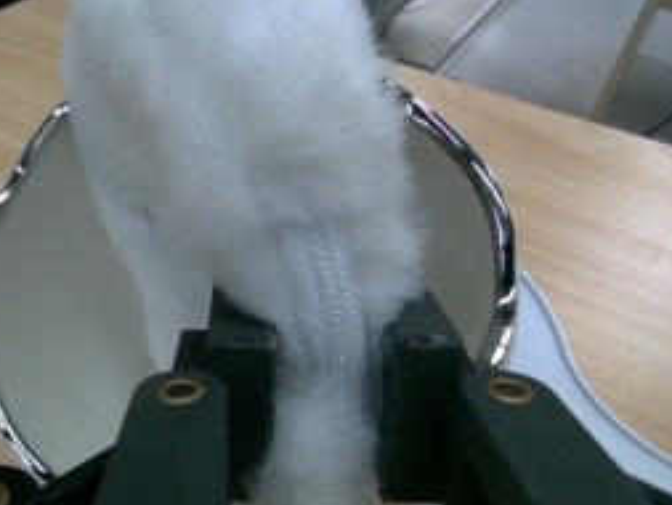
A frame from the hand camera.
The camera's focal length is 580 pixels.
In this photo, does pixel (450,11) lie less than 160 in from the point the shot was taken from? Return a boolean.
True
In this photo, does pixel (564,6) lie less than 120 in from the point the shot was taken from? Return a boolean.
True
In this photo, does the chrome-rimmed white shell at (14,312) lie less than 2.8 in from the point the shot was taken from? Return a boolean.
False
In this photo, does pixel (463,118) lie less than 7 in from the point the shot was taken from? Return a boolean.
False
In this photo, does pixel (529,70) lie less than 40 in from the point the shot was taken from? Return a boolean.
False
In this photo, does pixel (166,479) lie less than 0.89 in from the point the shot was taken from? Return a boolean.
False
